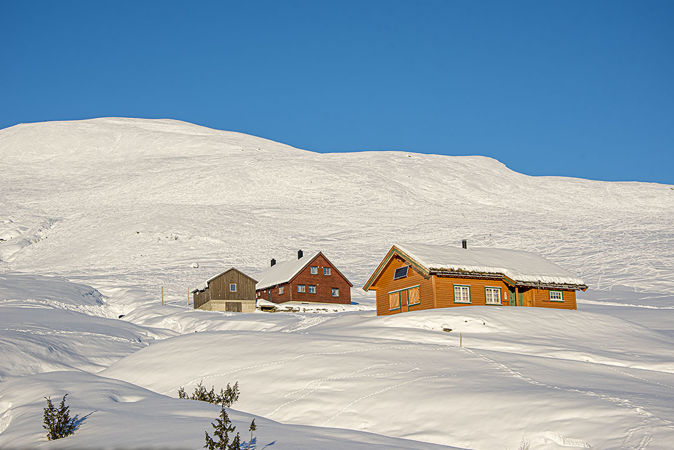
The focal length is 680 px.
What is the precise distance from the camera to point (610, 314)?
152ft

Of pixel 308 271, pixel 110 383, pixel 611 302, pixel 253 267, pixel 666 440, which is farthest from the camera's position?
pixel 253 267

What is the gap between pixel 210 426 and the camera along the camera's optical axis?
1662 cm

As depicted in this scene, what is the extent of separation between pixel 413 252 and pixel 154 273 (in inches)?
1672

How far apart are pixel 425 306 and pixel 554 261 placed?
39569 mm

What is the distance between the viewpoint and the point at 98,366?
3209cm

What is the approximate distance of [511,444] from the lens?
53.5 feet

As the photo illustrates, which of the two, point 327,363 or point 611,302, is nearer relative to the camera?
point 327,363

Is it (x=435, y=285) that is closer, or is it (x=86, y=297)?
(x=435, y=285)

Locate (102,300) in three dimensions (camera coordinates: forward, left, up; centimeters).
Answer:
(6162, 2128, -686)

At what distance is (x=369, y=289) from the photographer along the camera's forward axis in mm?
45880

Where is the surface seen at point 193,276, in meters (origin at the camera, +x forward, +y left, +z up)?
(73.64, 15.58, -5.64)

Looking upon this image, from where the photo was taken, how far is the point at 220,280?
60.9m

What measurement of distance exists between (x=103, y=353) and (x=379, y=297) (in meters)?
18.2

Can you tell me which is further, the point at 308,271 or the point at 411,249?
the point at 308,271

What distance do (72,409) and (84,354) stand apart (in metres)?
15.8

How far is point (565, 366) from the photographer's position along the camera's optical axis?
81.7ft

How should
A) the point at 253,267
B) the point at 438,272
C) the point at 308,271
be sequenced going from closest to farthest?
1. the point at 438,272
2. the point at 308,271
3. the point at 253,267

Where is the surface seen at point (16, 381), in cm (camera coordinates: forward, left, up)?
(2428, 1147, -562)

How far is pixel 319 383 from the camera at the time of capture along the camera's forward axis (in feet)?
73.6

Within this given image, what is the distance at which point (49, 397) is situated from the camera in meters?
20.9

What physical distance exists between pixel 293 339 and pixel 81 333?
1557cm

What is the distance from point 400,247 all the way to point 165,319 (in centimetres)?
1863
